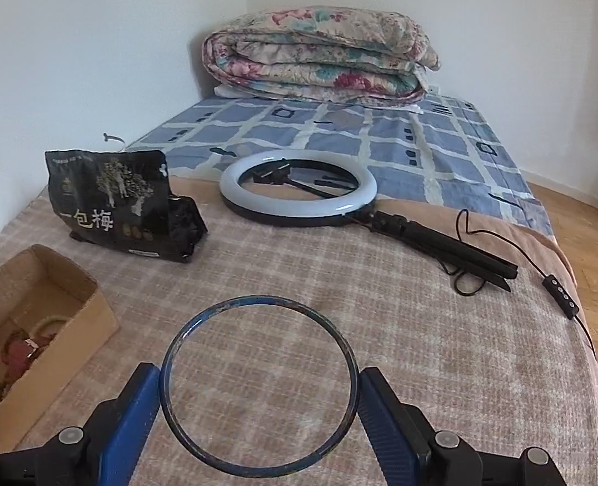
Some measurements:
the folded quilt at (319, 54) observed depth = 960 millimetres
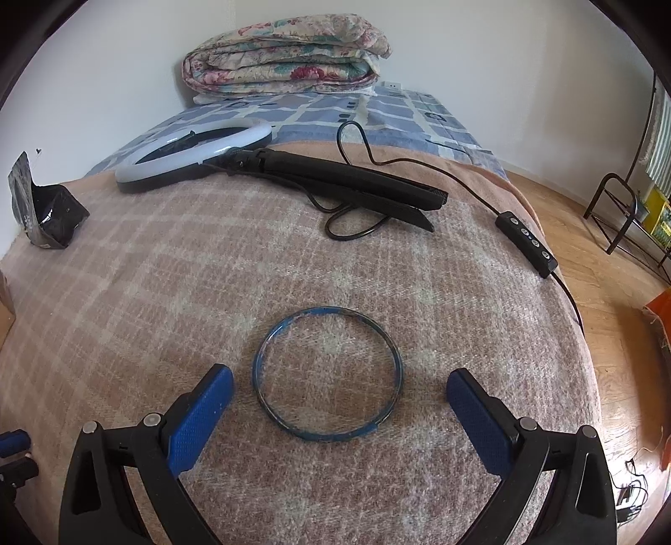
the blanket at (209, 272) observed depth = 154 millimetres
